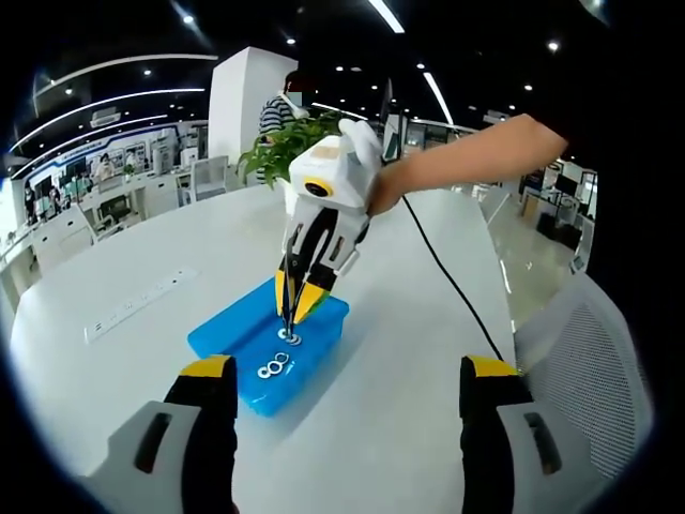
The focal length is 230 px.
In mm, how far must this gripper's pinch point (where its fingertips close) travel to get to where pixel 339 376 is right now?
145

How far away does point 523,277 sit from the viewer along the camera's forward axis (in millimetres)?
2094

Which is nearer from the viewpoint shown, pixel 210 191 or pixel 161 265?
pixel 161 265

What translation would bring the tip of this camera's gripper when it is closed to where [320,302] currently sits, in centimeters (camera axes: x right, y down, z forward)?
(-3.1, -1.4, 10.9)

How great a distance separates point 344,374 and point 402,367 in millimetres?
73

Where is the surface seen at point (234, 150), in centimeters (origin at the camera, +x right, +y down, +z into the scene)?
(-156.2, -149.0, 260.8)

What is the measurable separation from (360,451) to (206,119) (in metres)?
6.39

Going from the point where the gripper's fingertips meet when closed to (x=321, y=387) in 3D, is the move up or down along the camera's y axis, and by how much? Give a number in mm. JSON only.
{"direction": "down", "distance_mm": 85}

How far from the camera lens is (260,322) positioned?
0.29 m

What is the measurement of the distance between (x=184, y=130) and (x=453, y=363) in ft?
21.74

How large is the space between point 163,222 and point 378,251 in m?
0.77

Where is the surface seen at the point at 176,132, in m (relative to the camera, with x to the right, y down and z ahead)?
(-4.375, -3.206, 3.851)

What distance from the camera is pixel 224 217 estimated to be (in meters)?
0.68

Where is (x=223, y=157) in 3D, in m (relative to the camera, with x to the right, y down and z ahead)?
(-1.353, -1.087, 2.022)

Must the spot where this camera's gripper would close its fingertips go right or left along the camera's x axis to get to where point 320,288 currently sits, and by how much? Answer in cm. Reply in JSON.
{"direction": "left", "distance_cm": 3.0}

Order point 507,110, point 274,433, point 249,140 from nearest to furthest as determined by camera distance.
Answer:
point 274,433 < point 249,140 < point 507,110

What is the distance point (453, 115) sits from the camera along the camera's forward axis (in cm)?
457.1

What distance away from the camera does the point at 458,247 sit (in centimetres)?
59.4

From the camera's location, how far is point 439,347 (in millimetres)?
280

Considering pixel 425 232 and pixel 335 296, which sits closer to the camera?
pixel 335 296

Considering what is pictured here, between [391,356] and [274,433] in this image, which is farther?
[391,356]

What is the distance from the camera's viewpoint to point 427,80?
10.907ft

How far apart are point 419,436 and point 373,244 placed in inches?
17.60

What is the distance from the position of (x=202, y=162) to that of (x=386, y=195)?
2423 mm

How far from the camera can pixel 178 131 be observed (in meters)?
3.87

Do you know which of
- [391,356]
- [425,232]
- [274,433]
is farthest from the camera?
[425,232]

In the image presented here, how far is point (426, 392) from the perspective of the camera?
21.8 centimetres
